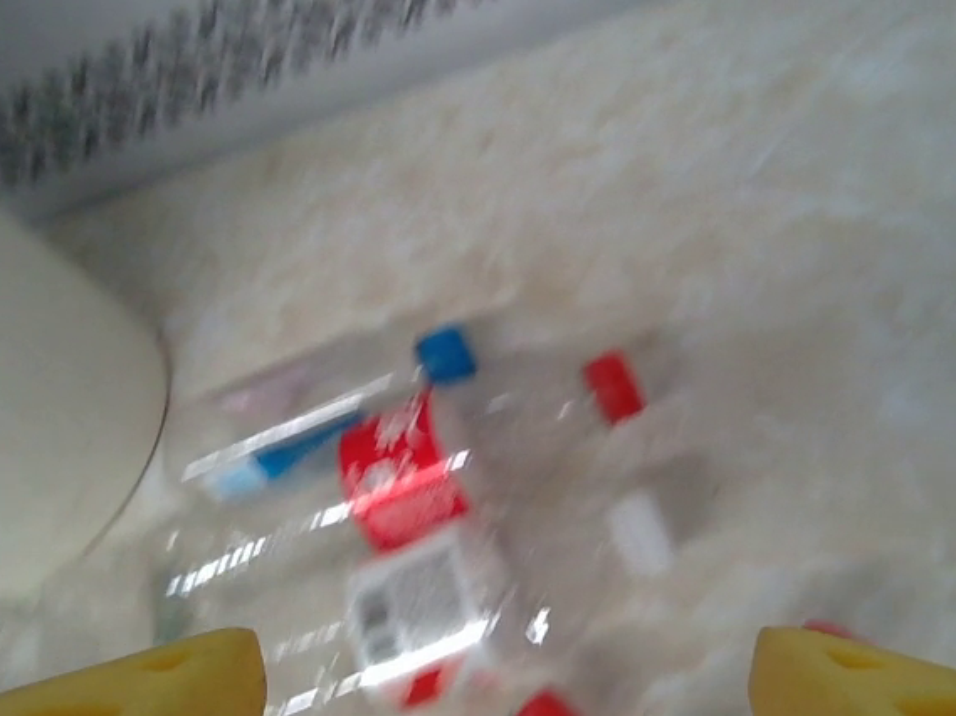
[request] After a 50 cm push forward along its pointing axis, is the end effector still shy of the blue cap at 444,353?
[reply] nope
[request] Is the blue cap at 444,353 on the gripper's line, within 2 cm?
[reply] nope
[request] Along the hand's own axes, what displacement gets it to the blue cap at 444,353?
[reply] 2.8 cm left / 4.2 cm down / 23.0 cm forward
